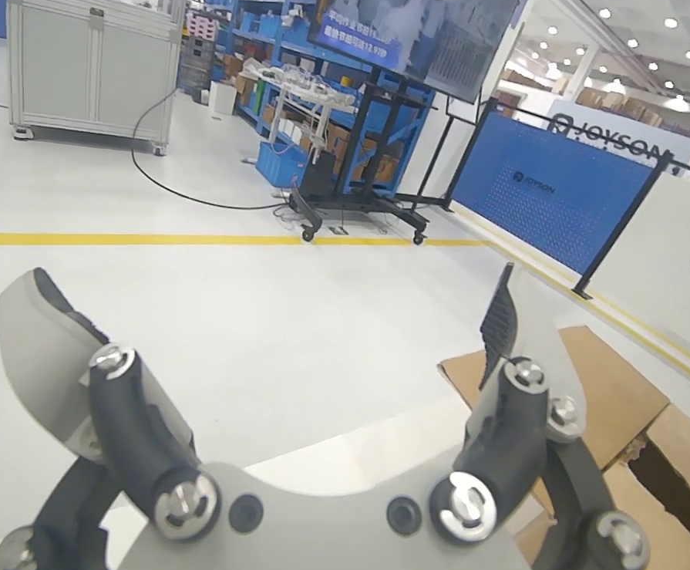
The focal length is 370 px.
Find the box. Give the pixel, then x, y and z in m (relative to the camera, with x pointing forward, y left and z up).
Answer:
(594,379), at (0.380, -0.251, -0.095)

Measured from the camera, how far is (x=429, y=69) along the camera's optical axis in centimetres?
215.3

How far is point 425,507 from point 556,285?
334.9 centimetres

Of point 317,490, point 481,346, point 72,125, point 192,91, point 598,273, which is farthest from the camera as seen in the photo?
point 192,91

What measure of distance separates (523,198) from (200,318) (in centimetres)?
297.3

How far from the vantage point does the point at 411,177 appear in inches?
133.17

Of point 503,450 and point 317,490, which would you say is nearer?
point 503,450

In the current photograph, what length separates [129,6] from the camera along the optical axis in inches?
81.34

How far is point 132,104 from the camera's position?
7.727ft

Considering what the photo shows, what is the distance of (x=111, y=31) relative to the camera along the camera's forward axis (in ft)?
6.82

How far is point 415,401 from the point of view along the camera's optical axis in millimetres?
1409

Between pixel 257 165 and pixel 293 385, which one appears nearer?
pixel 293 385

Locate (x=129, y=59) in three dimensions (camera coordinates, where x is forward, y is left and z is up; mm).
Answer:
(2209, 1428, 1489)

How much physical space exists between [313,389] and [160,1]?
306.3cm

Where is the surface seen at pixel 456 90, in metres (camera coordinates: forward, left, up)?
(2.366, -0.741, 1.287)

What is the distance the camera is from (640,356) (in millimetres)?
2398

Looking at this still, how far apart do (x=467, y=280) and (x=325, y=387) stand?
1524 millimetres

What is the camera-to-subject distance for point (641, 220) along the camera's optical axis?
2558 millimetres
